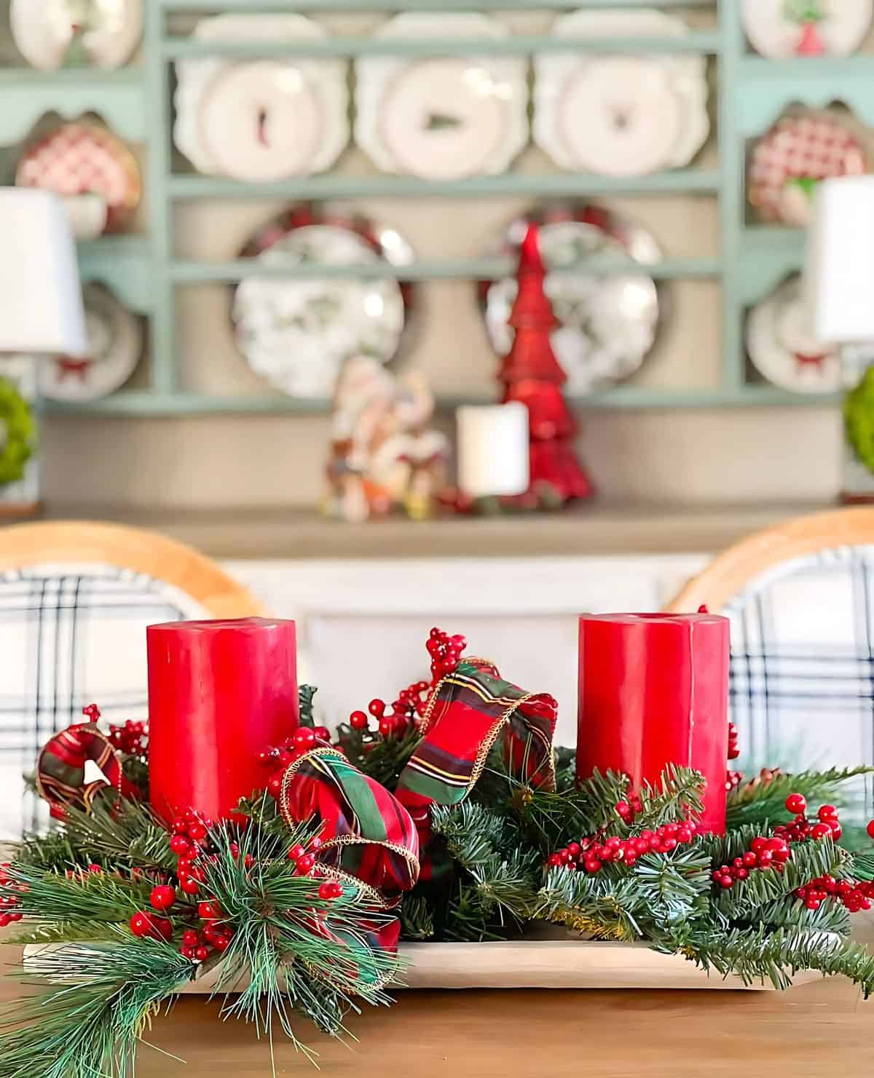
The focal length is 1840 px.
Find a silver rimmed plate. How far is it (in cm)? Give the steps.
Location: (582, 295)
Opposite edges: (547, 212), (623, 378)
Size in the image = √((623 - 547)² + (378 - 212)²) = 183 px
True size ≈ 27.9 cm
Distance = focal length × true size / size in the image = 1840 × 27.9 / 183 = 280.5 cm
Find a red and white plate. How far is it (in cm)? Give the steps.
Location: (84, 172)
Opposite edges: (31, 145), (138, 201)
Size in the image = √((138 - 31)² + (201 - 145)²) = 121 px
True size ≈ 18.4 cm
Distance = focal length × true size / size in the image = 1840 × 18.4 / 121 = 279.8 cm
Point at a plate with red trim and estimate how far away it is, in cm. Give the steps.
Location: (791, 344)
Opposite edges: (765, 298), (818, 392)
Size in the image = √((818 - 765)² + (392 - 298)²) = 108 px
True size ≈ 16.6 cm
Distance = focal length × true size / size in the image = 1840 × 16.6 / 108 = 282.8 cm
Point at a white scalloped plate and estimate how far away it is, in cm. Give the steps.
Location: (620, 99)
Opposite edges: (534, 84), (707, 112)
Size in the image = √((707 - 534)² + (112 - 84)²) = 175 px
True size ≈ 26.6 cm
Distance = focal length × true size / size in the image = 1840 × 26.6 / 175 = 279.7 cm
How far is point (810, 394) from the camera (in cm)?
280.0
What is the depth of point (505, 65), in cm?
279.6
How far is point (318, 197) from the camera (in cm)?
281.3
